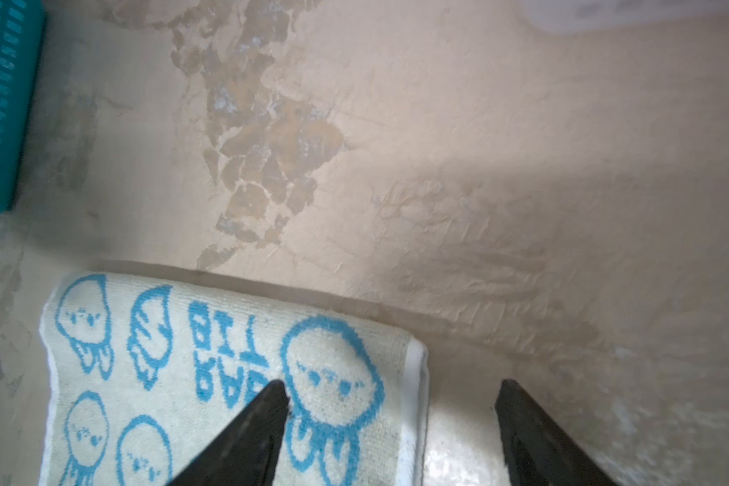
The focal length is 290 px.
> lateral delta fingertips to the towel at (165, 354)
Give it in millimeters. A rough figure will do. Don't use digits.
Left by one hundred twenty-nine millimetres
> Is the gripper going to be short of the towel even after moving 40 millimetres in the direction it points? True or false?
True
